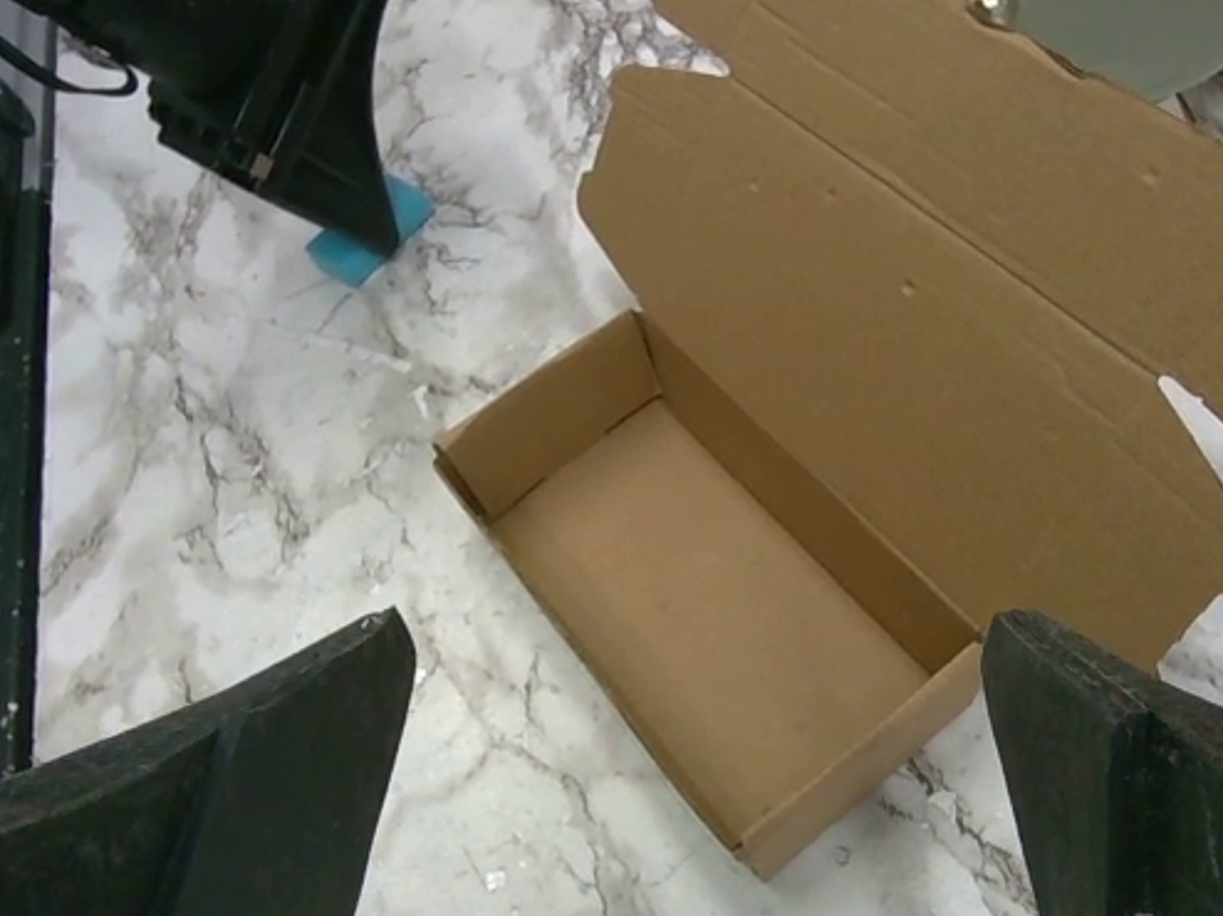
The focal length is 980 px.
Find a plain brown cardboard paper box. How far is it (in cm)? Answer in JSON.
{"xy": [919, 256], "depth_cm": 27.6}
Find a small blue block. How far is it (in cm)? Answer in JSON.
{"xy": [342, 258], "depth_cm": 46.2}
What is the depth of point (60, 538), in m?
0.418
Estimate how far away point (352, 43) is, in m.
0.389
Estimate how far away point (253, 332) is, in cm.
46.3
